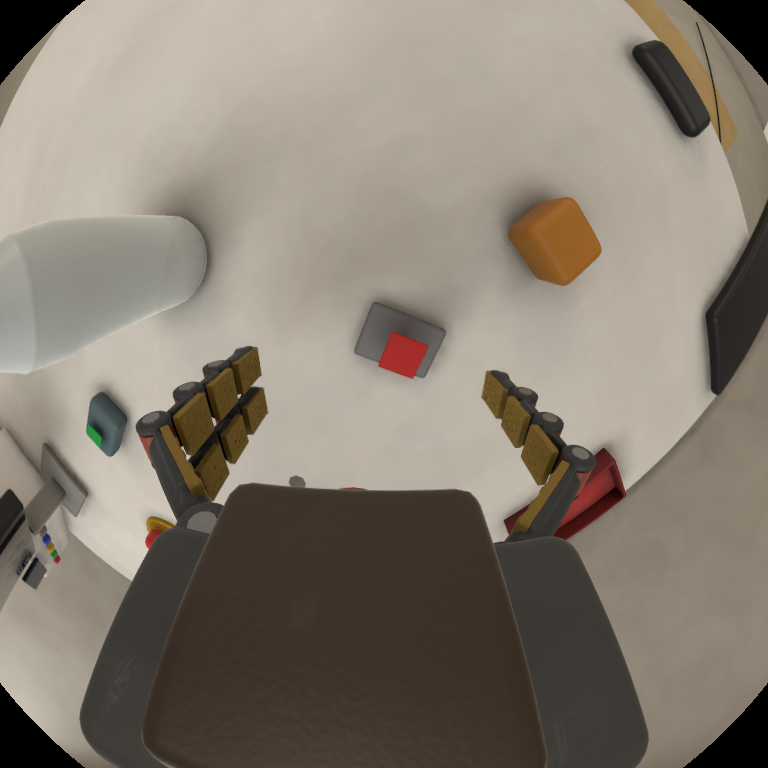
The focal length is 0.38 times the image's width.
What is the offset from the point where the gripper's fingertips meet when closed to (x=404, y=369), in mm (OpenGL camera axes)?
(20, 8, -25)

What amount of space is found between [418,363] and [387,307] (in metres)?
0.048

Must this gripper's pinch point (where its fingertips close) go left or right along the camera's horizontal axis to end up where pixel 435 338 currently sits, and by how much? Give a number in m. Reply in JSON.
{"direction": "right", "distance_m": 0.045}

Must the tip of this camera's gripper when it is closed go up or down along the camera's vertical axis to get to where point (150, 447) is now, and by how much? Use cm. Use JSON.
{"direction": "down", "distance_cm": 2.3}

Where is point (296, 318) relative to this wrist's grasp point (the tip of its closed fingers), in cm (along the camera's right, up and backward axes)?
(-6.1, 4.9, -4.7)

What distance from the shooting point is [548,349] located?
22.9 centimetres

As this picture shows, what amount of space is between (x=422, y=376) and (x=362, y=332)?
0.191 ft

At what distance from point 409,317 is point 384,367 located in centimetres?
4.4

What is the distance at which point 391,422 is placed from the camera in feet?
0.849

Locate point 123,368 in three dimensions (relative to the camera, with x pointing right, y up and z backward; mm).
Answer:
(-282, 17, -229)

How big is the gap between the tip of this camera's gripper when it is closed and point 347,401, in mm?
85

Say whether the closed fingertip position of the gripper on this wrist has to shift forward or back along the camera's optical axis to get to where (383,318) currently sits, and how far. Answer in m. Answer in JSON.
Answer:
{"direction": "forward", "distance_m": 0.039}

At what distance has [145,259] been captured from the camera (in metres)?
0.118

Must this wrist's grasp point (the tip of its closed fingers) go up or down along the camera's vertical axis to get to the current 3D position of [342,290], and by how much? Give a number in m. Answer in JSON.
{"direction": "up", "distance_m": 0.068}

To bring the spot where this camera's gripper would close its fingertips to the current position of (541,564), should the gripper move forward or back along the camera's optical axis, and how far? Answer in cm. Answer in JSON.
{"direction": "back", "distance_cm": 12.8}

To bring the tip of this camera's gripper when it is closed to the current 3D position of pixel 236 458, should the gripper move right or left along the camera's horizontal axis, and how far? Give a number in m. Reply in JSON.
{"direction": "left", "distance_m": 0.067}

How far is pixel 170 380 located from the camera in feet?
0.777

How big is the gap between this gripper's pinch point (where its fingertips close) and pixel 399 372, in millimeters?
32

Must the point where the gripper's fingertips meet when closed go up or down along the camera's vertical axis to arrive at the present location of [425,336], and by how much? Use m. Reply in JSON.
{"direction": "up", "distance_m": 0.034}

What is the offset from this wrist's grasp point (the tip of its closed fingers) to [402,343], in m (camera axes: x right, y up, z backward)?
(0.018, 0.025, -0.017)
